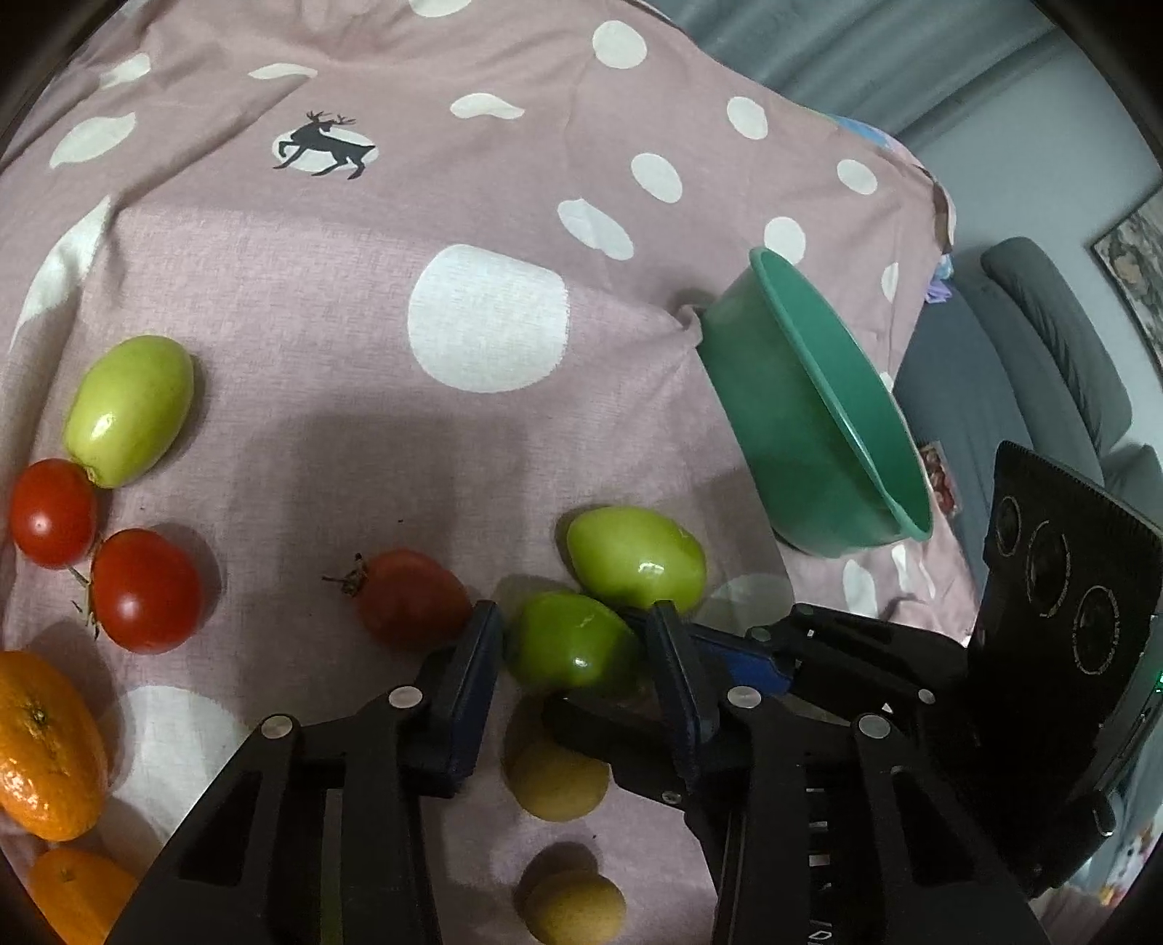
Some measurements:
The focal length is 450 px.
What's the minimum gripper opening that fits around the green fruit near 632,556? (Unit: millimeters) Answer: 32 mm.
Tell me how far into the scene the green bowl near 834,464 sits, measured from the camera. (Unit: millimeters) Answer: 172 mm.
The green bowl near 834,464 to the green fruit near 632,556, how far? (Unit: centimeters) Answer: 10.7 cm.
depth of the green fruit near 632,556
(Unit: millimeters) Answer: 136 mm.
